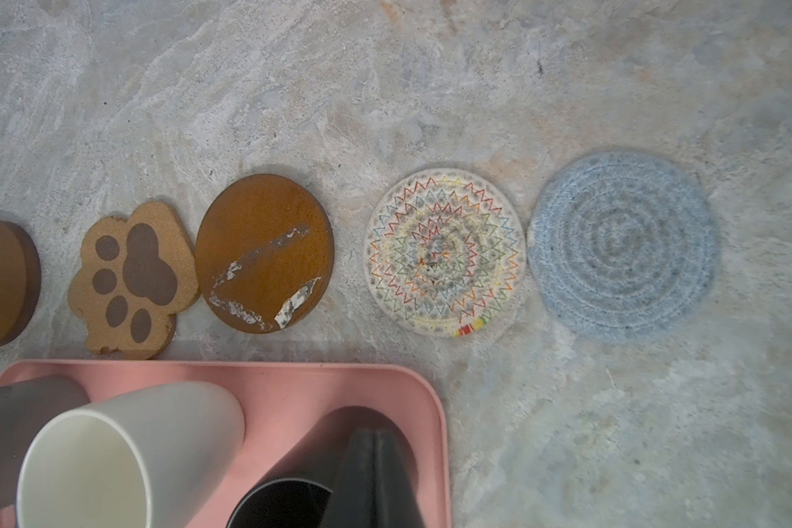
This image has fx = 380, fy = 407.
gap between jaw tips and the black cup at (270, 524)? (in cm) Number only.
16.0
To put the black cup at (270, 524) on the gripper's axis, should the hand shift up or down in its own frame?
down
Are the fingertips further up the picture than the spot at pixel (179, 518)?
yes
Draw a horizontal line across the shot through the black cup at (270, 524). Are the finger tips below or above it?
above
